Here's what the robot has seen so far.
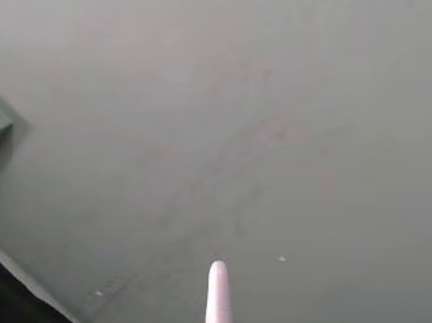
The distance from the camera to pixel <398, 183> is 68.8 cm.
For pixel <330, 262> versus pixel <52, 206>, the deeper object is pixel <52, 206>.
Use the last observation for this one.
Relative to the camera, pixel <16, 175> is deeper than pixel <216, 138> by 14.2 cm.
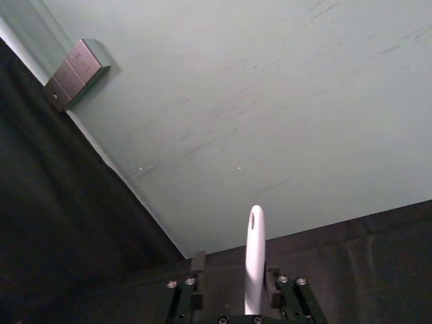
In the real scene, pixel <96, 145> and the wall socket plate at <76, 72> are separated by 25.4 cm, point to point.
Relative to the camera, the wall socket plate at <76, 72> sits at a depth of 76.8 cm.
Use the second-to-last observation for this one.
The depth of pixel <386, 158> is 68.1 cm.
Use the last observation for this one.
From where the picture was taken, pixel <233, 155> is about 75.1 cm away.
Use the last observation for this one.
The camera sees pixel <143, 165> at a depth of 89.5 cm.
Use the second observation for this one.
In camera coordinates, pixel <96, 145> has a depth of 92.1 cm.
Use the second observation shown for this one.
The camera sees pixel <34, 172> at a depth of 82.2 cm.
